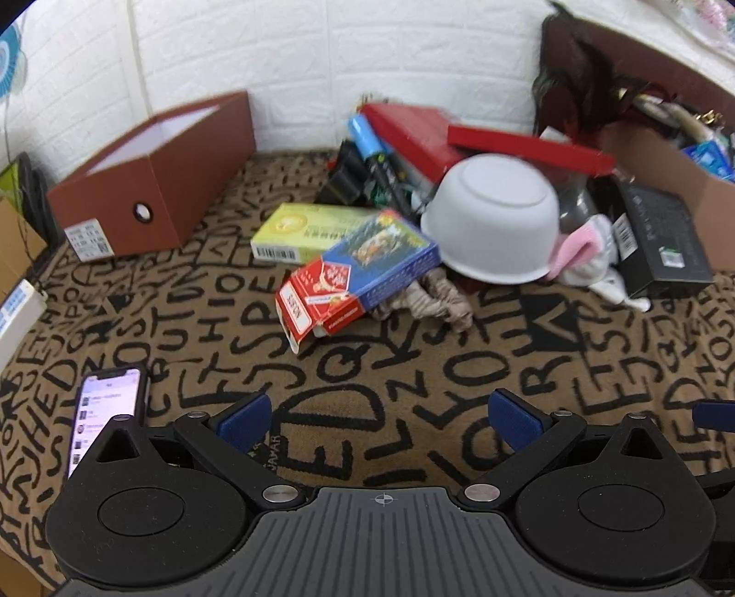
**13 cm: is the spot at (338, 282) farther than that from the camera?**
Yes.

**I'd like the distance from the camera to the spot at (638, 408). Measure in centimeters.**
17.4 cm.

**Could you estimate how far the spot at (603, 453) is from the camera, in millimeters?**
65 mm.

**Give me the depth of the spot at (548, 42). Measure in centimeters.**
34.9 cm.

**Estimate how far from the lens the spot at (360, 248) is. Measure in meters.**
0.230 m.

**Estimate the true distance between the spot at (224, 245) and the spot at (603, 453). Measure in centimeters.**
33.3 cm.

